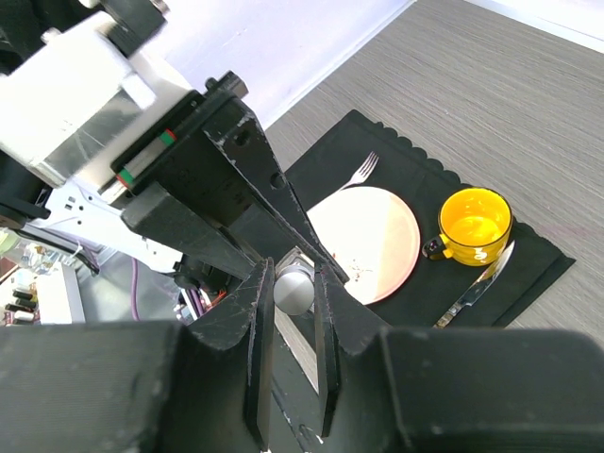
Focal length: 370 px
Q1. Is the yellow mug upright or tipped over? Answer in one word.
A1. Upright

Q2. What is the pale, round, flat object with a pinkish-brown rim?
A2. A plate

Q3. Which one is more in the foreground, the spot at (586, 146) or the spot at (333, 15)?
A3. the spot at (586, 146)

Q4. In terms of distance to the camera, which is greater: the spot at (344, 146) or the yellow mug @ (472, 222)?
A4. the spot at (344, 146)

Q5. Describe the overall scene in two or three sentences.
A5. A robot's wrist camera looks down over dark gripper fingers at a place setting on a wood-grain table. A pale round plate, a fork, a knife and a yellow mug are laid out on a dark scalloped-edged mat. Another black and white robot arm reaches in from the left, and some clutter is visible in the background at the lower left.

